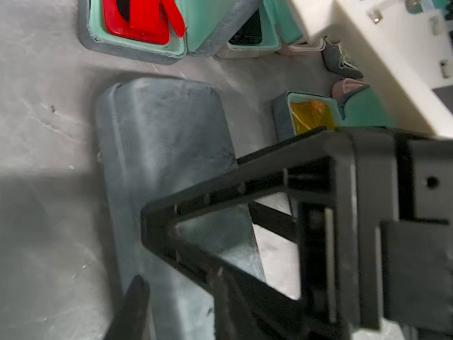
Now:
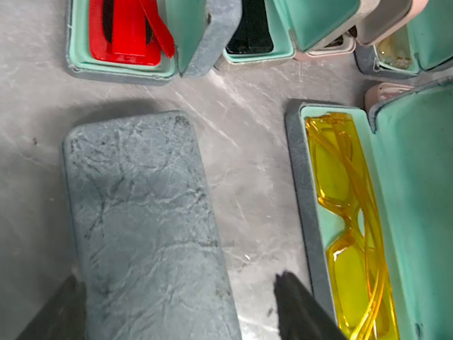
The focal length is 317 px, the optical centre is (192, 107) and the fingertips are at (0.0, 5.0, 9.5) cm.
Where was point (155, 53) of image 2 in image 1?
[165, 33]
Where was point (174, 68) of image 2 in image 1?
[183, 48]
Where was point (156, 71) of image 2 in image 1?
[167, 50]
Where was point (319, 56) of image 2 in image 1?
[298, 51]
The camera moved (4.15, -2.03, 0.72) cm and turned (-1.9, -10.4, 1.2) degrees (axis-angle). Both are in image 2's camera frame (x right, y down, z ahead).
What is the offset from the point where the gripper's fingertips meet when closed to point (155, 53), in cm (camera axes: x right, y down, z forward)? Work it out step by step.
In image 1: (165, 33)
Lens distortion: small
With the camera's turn undone = (165, 33) rotated by (1.9, 10.4, -1.2) degrees = (221, 22)
Shift in x = 221 - 155 = 66 px
Pixels from centre = 221 - 192 = 29 px
Depth = (focal length * move right - pixels from centre * move ahead) / shift = (317 * 4.15 - 29 * 0.72) / 66 = (1315.55 - 20.88) / 66 = 1294.67 / 66 = 19.6 cm
Right of the camera ≈ -2.3 cm
Down from the camera ≈ -3.1 cm
Offset = (right, down, depth) - fingertips = (-2.3, -3.1, 19.6) - (0.0, 5.0, 9.5) = (-2.3, -8.1, 10.1) cm
Would the fingertips close on that exact spot? no
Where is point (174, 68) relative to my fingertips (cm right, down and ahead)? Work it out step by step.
In image 1: (183, 48)
Lens distortion: small
With the camera's turn undone = (183, 48) rotated by (1.9, 10.4, -1.2) degrees = (240, 36)
Shift in x = 240 - 174 = 66 px
Pixels from centre = 240 - 192 = 48 px
Depth = (focal length * move right - pixels from centre * move ahead) / shift = (317 * 4.15 - 48 * 0.72) / 66 = (1315.55 - 34.56) / 66 = 1280.99 / 66 = 19.4 cm
Right of the camera ≈ -1.1 cm
Down from the camera ≈ -2.2 cm
Offset = (right, down, depth) - fingertips = (-1.1, -2.2, 19.4) - (0.0, 5.0, 9.5) = (-1.1, -7.2, 9.9) cm
Would the fingertips close on that exact spot? no
